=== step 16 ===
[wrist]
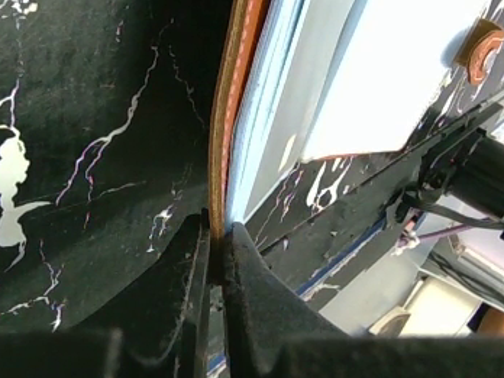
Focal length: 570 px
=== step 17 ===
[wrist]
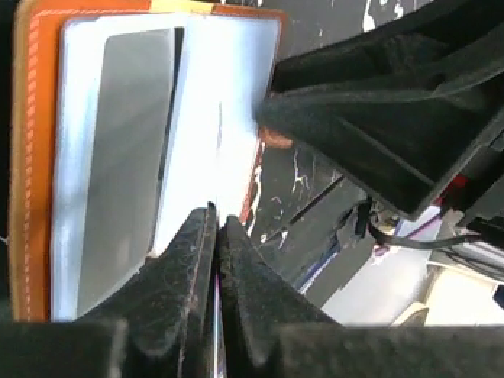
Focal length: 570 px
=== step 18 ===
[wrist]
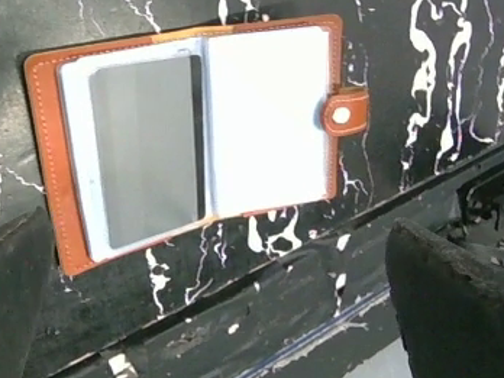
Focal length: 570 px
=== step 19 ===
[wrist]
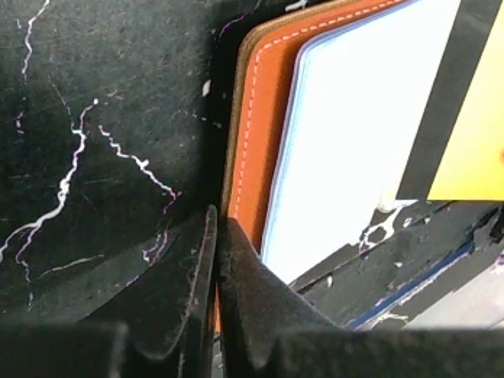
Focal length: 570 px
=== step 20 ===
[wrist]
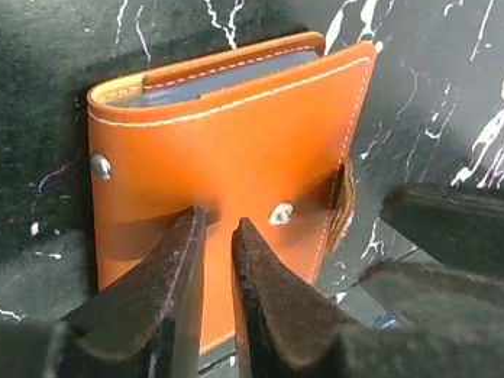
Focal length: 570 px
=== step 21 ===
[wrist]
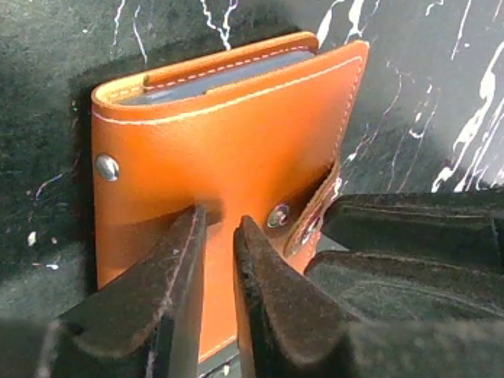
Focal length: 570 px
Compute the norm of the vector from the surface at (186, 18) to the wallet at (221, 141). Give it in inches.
1.2
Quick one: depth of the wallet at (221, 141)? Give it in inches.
5.2
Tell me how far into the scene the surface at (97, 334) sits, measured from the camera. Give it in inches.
2.9
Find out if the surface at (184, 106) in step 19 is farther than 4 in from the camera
Yes.
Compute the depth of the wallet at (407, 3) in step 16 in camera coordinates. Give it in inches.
6.5
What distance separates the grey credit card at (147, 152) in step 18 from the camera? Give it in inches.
10.2
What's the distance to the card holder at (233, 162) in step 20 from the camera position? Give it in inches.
5.6
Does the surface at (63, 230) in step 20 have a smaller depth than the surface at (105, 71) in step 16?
No.
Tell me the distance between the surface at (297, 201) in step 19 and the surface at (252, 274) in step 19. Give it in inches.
2.2
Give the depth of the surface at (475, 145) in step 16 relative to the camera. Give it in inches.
19.7
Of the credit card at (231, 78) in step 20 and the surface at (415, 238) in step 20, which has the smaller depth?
credit card at (231, 78) in step 20
